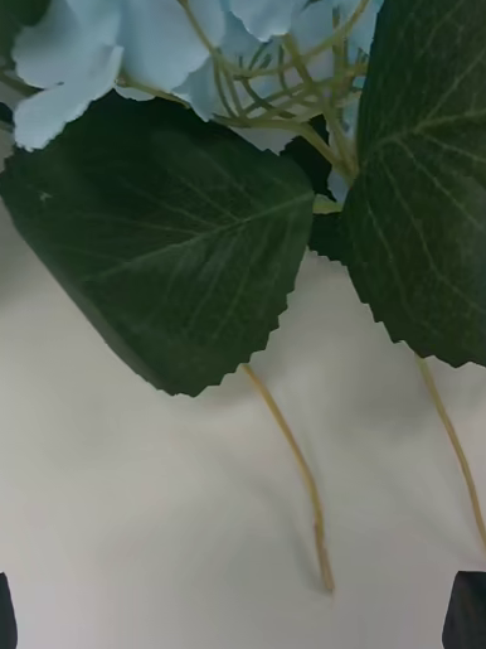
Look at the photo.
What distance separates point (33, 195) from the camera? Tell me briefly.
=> Seen from the camera, point (33, 195) lies at a depth of 14.0 cm.
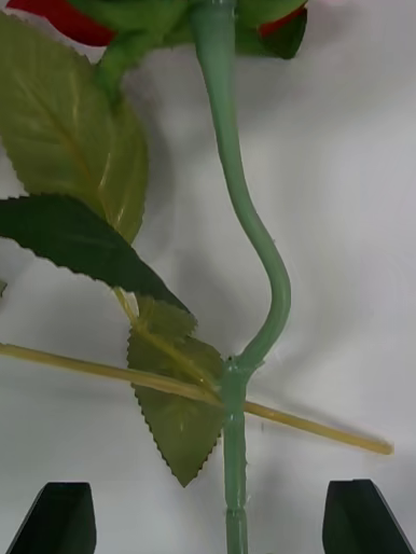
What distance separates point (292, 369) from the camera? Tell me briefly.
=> Seen from the camera, point (292, 369) lies at a depth of 12.6 cm.
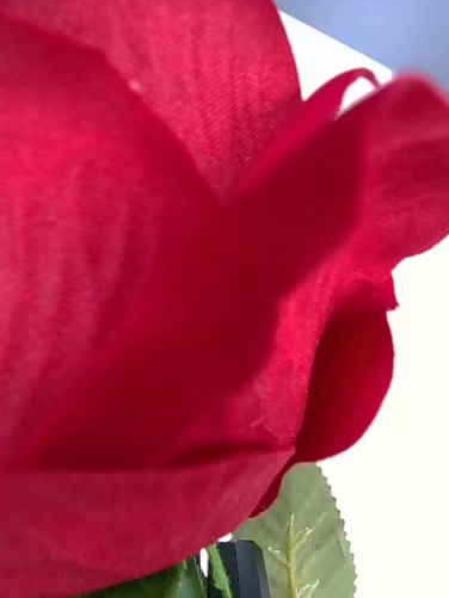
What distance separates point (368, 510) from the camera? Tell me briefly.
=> Seen from the camera, point (368, 510) lies at a depth of 30.8 cm.
